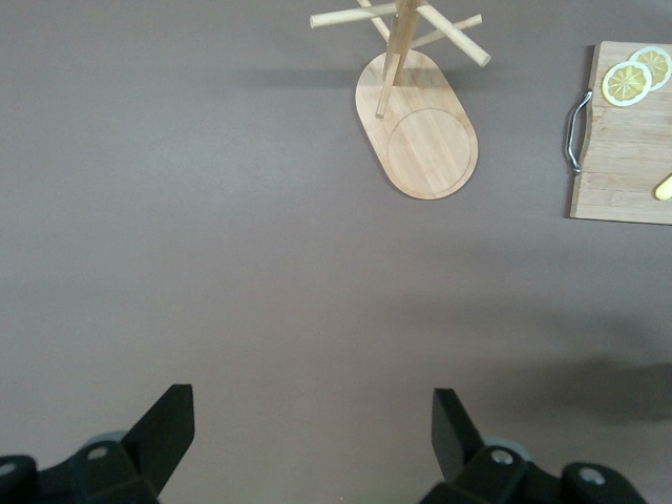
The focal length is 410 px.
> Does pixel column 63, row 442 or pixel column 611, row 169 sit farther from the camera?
It's pixel column 63, row 442.
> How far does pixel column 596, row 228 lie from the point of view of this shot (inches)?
23.4 inches, roughly.
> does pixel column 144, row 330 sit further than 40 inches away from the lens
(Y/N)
N.
